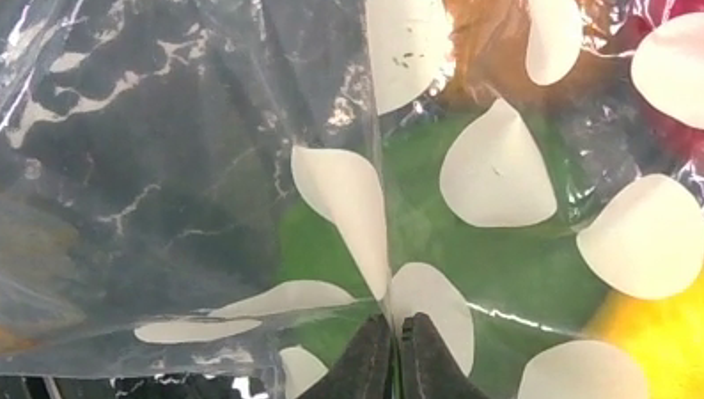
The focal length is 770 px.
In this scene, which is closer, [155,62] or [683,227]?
[683,227]

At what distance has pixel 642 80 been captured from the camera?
0.168 m

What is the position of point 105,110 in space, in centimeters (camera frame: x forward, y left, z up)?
(27.3, 8.5, 3.0)

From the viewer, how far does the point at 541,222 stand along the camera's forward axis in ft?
0.543

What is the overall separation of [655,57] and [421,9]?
5.4cm

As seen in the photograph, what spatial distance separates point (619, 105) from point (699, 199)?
1.06 inches

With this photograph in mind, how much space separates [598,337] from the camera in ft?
0.532

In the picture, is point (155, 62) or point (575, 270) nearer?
point (575, 270)

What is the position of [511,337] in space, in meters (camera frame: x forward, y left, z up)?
(0.163, -0.035, -0.030)

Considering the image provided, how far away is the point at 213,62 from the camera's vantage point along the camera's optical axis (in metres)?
0.269

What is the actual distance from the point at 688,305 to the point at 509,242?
0.135 ft

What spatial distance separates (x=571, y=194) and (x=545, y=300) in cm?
2.4

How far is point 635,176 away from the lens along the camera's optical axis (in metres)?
0.166

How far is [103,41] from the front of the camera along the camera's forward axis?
278 millimetres

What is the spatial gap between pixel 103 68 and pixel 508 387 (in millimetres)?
187

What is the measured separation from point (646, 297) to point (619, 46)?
5.6 cm

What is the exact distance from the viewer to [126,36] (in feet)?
0.912

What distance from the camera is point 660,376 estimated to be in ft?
0.530

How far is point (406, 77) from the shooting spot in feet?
0.587

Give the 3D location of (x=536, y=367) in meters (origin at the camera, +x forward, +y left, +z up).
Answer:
(0.162, -0.040, -0.036)
